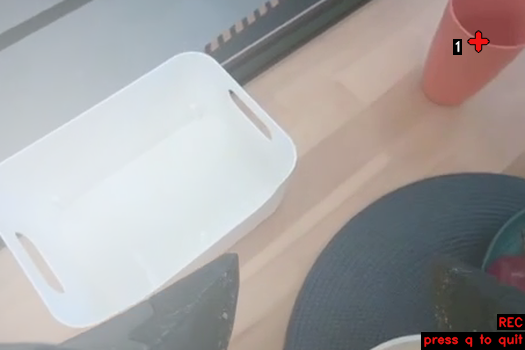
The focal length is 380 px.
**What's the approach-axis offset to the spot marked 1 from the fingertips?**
9.0 inches

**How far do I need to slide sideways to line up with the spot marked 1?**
5.3 inches to the right

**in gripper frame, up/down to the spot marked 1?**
2.9 inches up

